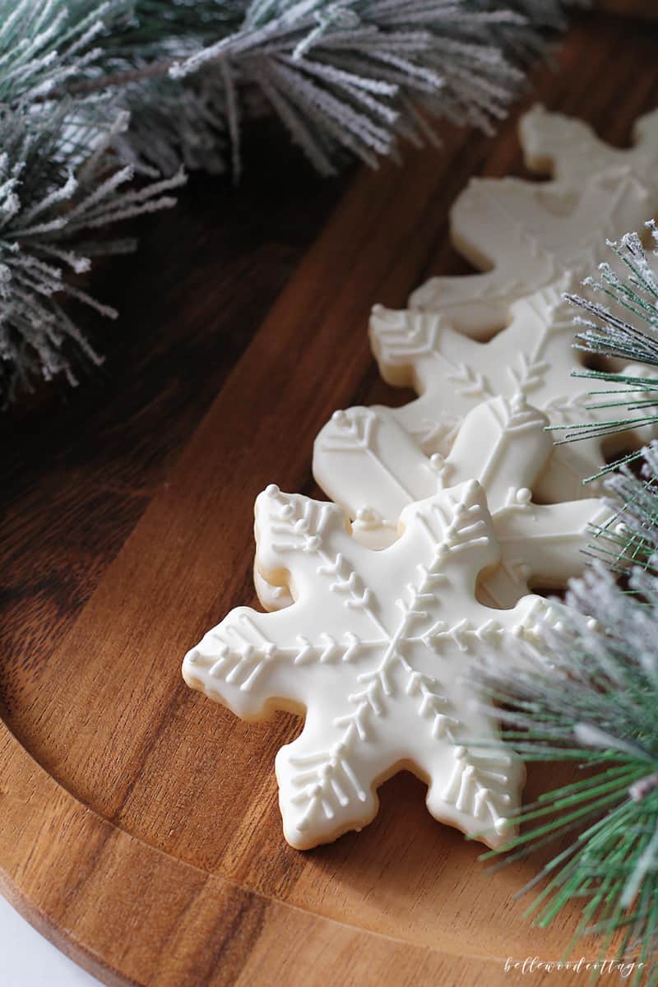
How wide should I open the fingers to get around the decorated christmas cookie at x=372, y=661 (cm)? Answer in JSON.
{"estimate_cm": 9}

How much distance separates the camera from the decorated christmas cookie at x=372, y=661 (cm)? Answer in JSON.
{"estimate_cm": 39}

